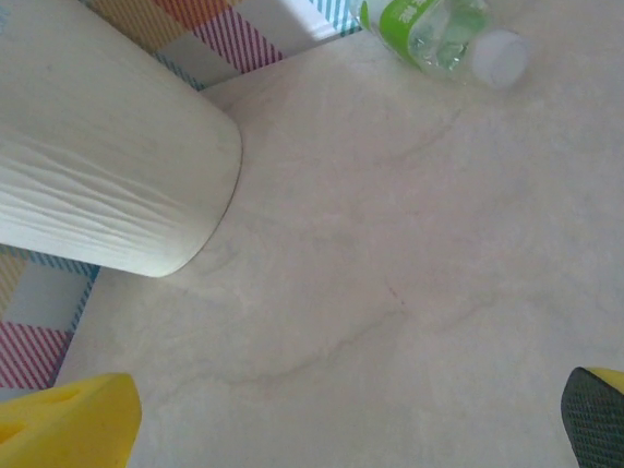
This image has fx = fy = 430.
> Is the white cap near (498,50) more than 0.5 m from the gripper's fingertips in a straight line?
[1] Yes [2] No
[2]
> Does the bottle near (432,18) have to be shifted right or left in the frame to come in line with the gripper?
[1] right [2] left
[2]
